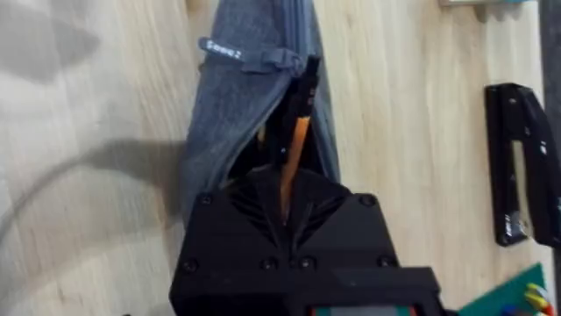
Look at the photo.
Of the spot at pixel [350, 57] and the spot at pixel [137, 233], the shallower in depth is the spot at pixel [137, 233].
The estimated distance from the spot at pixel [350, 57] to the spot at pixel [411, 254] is 21.1 cm.
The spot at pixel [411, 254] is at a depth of 33.6 cm.
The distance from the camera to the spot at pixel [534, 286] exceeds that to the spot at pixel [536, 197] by 5.9 cm.
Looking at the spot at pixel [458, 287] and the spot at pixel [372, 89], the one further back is the spot at pixel [458, 287].
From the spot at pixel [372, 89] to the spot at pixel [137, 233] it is 24.3 cm.
